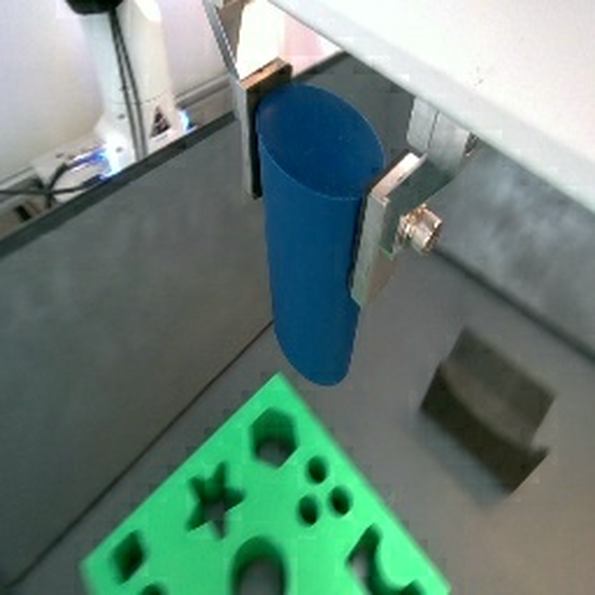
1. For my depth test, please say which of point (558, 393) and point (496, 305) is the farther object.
point (496, 305)
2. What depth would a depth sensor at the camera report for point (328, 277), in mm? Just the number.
137
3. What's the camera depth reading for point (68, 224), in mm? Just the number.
384
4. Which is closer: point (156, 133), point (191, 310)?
point (191, 310)
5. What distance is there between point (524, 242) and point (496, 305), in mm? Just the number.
83
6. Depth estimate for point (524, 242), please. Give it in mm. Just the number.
553
